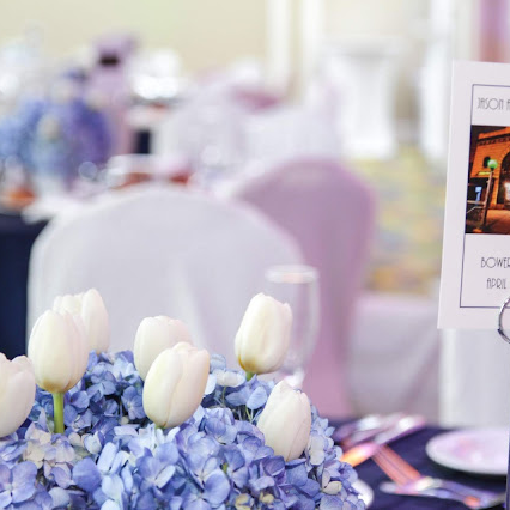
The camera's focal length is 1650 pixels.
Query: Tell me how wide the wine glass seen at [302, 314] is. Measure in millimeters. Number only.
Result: 59
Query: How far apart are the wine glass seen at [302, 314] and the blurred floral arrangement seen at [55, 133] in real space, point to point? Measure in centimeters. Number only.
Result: 191.9
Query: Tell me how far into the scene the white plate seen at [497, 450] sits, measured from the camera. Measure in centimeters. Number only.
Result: 183.1
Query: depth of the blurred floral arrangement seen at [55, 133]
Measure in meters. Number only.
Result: 3.562
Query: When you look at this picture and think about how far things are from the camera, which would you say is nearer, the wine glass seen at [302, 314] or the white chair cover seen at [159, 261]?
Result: wine glass
